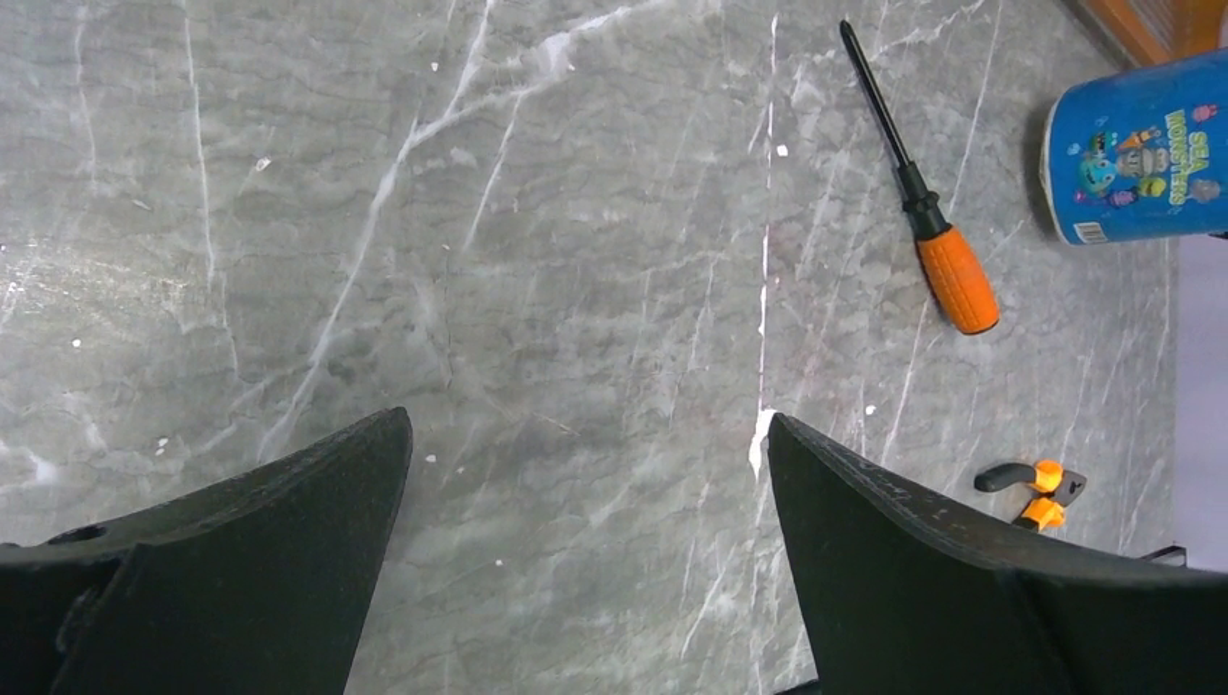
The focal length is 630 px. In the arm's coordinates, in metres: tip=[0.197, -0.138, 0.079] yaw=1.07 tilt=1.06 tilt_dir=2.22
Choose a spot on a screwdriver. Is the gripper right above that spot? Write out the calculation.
Screwdriver: pixel (957, 278)
Spot straight below the gripper: (468, 409)
Gap right in the image ≈ 0.272 m
Gap up in the image ≈ 0.067 m
Image right, in the arm's axes = (cos(yaw), sin(yaw)) = (cos(1.07), sin(1.07)) = (0.480, 0.877)
Image up, in the arm's axes = (-sin(yaw), cos(yaw)) = (-0.877, 0.480)
Move = gap right × image right + gap up × image up = 0.272 × (0.480, 0.877) + 0.067 × (-0.877, 0.480) = (0.072, 0.271) m
Target = tip + move = (0.197, -0.138) + (0.072, 0.271) = (0.269, 0.133) m
Length of the move = √(0.072² + 0.271²) = 0.280 m
Lined up (within 0.02 m)? 0.280 ≥ 0.02, so no
